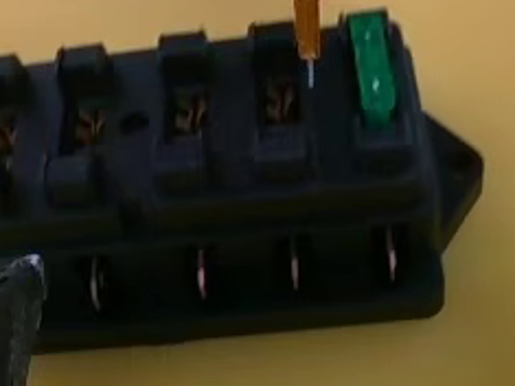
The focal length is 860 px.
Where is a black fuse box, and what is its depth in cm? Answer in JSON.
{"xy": [202, 194], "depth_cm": 13.2}
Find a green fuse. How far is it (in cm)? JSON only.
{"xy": [364, 27], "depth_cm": 13.9}
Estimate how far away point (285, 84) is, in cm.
14.3
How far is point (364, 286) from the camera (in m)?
0.138
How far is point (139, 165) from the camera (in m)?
0.138
